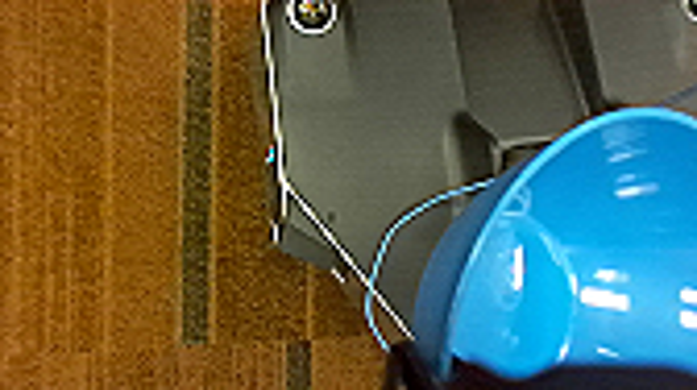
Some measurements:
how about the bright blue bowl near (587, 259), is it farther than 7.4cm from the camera Yes.
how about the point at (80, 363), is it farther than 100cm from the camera No.
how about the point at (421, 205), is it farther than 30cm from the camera Yes.
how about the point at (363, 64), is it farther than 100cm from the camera No.
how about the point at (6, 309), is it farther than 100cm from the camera No.
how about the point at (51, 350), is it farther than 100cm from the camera No.
